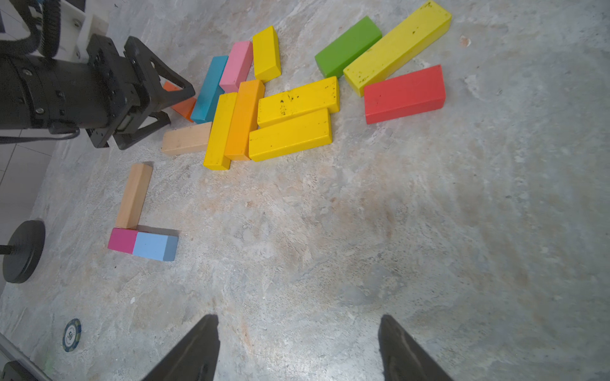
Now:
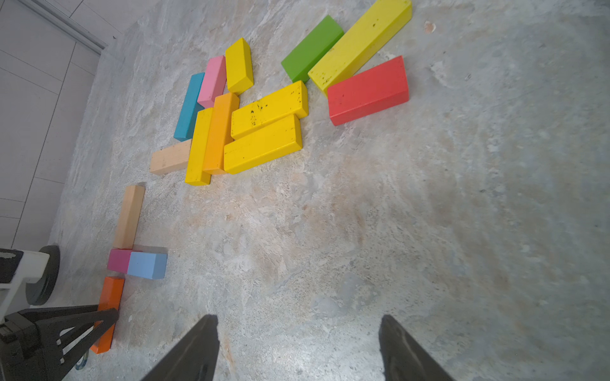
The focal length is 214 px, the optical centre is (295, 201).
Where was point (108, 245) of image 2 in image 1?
[106, 224]
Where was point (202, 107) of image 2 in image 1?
[223, 90]
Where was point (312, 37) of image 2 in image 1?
[349, 36]
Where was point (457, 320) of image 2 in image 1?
[479, 310]
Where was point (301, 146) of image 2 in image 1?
[332, 140]
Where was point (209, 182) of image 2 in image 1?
[228, 167]
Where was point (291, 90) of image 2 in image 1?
[326, 85]
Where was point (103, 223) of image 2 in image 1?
[101, 200]
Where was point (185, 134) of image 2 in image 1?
[205, 117]
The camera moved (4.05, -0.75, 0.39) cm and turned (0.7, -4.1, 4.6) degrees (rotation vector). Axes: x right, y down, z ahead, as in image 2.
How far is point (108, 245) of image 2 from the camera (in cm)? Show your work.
Same point in image 1: (106, 224)
Lens distortion: small
Without the rotation = (106, 224) rotated by (-0.7, 4.1, -4.6) degrees = (134, 239)
Shift in x = 134 - 108 = 26 px
Pixels from centre = 134 - 295 = -161 px
Depth = (focal length × move right - pixels from centre × move ahead) / shift = (214 × 4.05 - (-161) × 0.39) / 26 = (866.7 - (-62.79)) / 26 = 929.49 / 26 = 35.7 cm
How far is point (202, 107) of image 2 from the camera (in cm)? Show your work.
Same point in image 1: (223, 90)
Lens distortion: small, but non-square pixels can throw off triangulation
Estimated depth ≈ 30.2 cm
